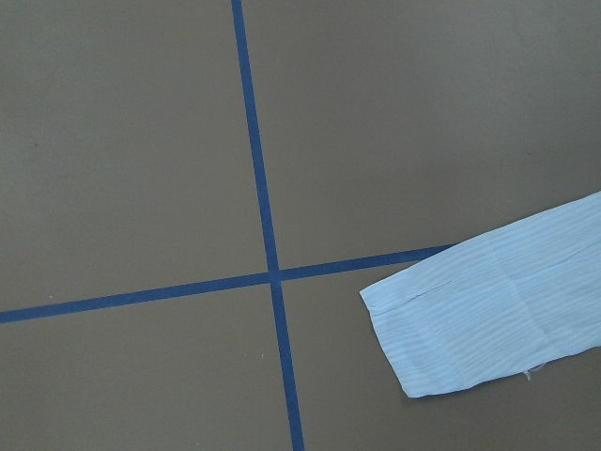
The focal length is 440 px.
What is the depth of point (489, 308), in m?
0.386
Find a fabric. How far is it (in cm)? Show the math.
Position in the image: (505, 303)
Endpoints: (478, 235), (525, 370)
Size in the image = √((525 − 478)² + (370 − 235)²) = 143 px
True size ≈ 12.3 cm
Distance = focal length × true size / size in the image = 440 × 12.3 / 143 = 37.8 cm
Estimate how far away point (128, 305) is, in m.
0.388
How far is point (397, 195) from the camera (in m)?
0.406
